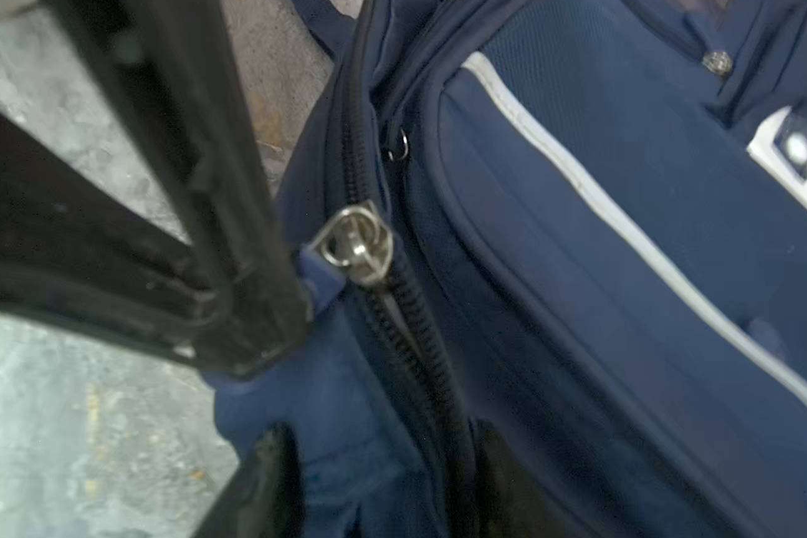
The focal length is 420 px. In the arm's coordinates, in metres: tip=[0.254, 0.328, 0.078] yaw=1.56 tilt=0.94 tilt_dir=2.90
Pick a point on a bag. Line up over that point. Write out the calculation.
Bag: at (635, 202)
Going straight down, the gripper lands at: (370, 446)
Gap right in the picture ≈ 0.098 m
Gap up in the picture ≈ 0.071 m
Picture right, in the arm's axes = (cos(yaw), sin(yaw)) = (cos(1.56), sin(1.56)) = (0.011, 1.000)
Picture up, in the arm's axes = (-sin(yaw), cos(yaw)) = (-1.000, 0.011)
Move = gap right * picture right + gap up * picture up = 0.098 * (0.011, 1.000) + 0.071 * (-1.000, 0.011) = (-0.070, 0.099) m
Target = tip + move = (0.254, 0.328) + (-0.070, 0.099) = (0.184, 0.427) m
Length of the move = sqrt((-0.070)^2 + 0.099^2) = 0.121 m
Lined up to begin with (within 0.02 m)? 0.121 >= 0.02, so no
